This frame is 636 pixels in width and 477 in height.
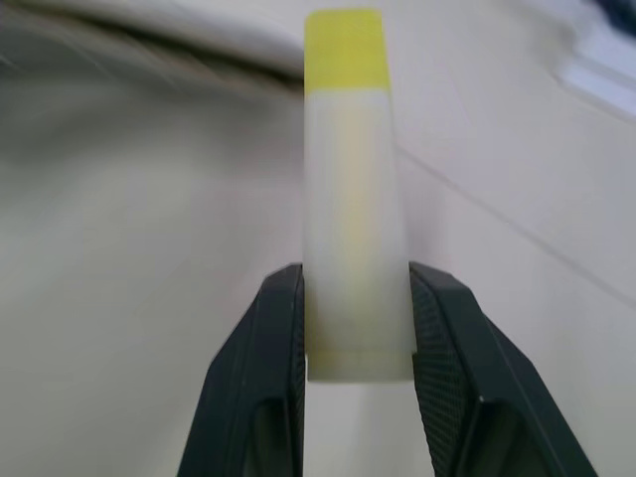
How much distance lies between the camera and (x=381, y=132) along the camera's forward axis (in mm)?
100

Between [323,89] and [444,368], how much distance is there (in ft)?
0.244

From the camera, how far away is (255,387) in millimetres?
60

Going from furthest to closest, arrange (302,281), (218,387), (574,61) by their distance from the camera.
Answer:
(574,61)
(302,281)
(218,387)

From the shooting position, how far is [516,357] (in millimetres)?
63

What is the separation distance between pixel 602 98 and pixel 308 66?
406mm

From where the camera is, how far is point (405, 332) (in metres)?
0.082

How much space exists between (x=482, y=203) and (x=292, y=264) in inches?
8.31

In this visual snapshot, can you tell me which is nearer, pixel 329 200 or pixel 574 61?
pixel 329 200

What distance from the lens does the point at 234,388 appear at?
6.1cm

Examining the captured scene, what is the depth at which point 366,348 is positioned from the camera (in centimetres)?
8.1

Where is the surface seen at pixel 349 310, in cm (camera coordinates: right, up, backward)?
(0.8, -1.5, -8.4)

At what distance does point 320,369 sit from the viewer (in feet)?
0.264

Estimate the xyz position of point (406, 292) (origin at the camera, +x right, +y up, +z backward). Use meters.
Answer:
(0.020, -0.012, -0.085)

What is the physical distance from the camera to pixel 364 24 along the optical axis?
0.111 m

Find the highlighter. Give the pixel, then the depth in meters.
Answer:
[353,200], 0.093 meters

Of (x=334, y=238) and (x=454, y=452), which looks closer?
(x=454, y=452)

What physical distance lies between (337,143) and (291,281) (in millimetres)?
39
